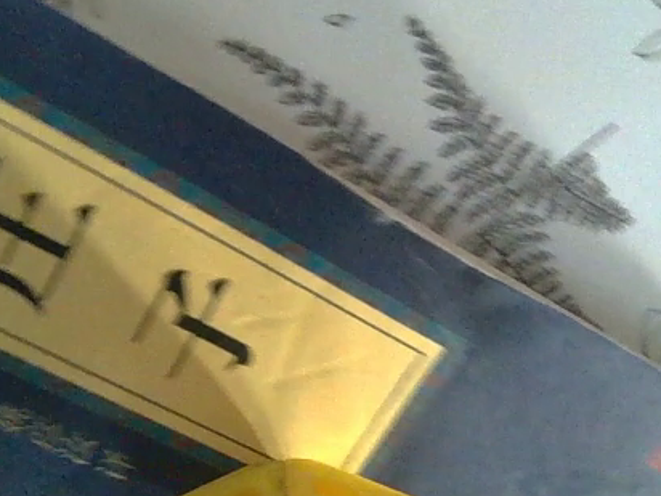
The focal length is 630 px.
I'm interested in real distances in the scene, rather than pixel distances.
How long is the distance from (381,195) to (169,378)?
0.143ft

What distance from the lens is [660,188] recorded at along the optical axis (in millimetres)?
108

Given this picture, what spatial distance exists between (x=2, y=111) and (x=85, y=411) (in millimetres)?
46

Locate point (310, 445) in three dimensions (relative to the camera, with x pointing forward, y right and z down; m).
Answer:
(0.102, -0.003, 0.032)

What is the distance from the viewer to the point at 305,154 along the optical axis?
96 mm

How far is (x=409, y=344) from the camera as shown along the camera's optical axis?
0.335ft

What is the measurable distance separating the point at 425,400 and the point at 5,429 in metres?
0.067

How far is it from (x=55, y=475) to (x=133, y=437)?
0.046 feet

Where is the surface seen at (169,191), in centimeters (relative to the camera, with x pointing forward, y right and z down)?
(9.1, -2.4, -0.8)

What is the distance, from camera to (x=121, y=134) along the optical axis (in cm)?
8.8

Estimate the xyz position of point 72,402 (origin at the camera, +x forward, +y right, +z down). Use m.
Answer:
(0.093, -0.040, 0.024)

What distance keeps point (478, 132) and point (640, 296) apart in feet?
0.134

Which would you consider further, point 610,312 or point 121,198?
point 610,312

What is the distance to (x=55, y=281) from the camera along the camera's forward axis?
0.294 ft

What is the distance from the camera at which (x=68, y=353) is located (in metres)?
0.092

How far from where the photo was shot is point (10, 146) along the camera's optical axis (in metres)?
0.085

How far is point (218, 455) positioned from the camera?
99mm

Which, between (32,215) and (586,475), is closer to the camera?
(32,215)

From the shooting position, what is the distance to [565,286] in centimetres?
10.8

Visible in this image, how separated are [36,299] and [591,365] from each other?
91 millimetres
